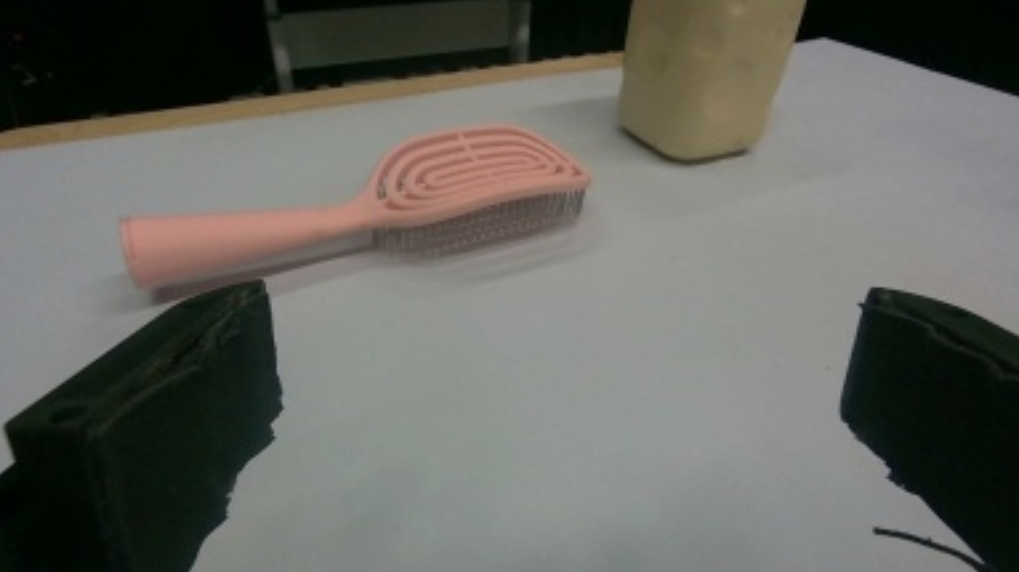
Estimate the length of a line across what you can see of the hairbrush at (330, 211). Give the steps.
Physical span ≈ 21.8 cm
Edge pixels: (123, 246), (582, 170)
Span in pixels = sqrt((582 - 123)^2 + (246 - 170)^2) = 465 px
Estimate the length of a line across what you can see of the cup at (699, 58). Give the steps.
Physical span ≈ 9.8 cm
Edge pixels: (627, 48), (782, 70)
Span in pixels = sqrt((782 - 627)^2 + (70 - 48)^2) = 157 px
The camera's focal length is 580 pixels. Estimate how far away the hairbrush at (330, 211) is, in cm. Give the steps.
Depth = focal length * physical span / span in pixels = 580 * 21.8 / 465 = 27.2 cm
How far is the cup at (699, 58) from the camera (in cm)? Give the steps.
Depth = focal length * physical span / span in pixels = 580 * 9.8 / 157 = 36.2 cm
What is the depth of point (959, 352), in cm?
7.1
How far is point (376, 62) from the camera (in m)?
1.782
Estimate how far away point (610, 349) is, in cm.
24.1
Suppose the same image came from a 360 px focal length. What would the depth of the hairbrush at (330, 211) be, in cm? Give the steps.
Depth = focal length * physical span / span in pixels = 360 * 21.8 / 465 = 16.9 cm
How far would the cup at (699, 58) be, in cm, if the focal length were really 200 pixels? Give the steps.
Depth = focal length * physical span / span in pixels = 200 * 9.8 / 157 = 12.5 cm
